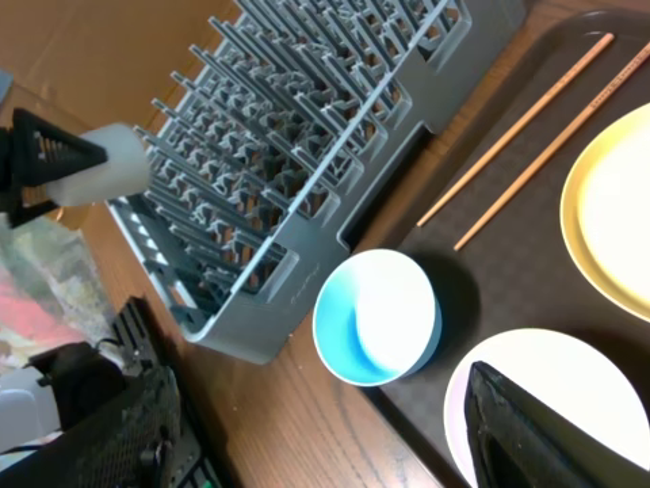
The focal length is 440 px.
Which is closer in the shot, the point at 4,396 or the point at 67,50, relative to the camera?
the point at 4,396

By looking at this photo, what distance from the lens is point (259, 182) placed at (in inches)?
23.17

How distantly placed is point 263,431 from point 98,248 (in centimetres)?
57.3

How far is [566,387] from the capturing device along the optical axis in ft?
1.010

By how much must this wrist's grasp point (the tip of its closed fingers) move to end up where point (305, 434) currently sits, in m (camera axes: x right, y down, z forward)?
(-0.017, 0.152, 0.334)

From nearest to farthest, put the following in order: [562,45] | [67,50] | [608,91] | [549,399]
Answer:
[549,399], [608,91], [562,45], [67,50]

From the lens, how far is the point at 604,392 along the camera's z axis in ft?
0.930

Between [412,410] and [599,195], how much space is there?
0.231 m

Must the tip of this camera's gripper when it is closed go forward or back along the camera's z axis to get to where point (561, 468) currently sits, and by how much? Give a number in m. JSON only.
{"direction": "back", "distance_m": 0.034}

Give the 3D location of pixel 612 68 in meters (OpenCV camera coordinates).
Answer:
(0.251, -0.153, 0.387)

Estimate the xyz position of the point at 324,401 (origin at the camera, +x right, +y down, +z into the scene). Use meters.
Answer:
(-0.001, 0.154, 0.431)

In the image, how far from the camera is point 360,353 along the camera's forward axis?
41.3 centimetres

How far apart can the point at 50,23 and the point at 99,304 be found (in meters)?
0.628

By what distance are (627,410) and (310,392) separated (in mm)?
269

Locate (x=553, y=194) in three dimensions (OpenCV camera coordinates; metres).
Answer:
(0.193, -0.042, 0.377)

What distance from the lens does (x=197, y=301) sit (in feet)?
1.712

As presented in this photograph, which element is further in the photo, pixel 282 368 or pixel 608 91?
pixel 282 368

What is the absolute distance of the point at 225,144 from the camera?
27.05 inches

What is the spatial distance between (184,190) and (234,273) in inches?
7.12

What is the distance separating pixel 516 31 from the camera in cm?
46.6

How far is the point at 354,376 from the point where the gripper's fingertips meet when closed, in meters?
0.297

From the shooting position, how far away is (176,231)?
544 millimetres

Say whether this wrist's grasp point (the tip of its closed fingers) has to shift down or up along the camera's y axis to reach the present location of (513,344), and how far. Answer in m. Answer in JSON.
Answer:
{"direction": "down", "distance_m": 0.037}

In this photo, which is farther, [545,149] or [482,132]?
[482,132]

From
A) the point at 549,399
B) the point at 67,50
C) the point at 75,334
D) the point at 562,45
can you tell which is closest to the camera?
the point at 549,399

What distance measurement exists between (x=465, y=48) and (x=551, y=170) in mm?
152

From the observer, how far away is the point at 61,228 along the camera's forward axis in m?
0.950
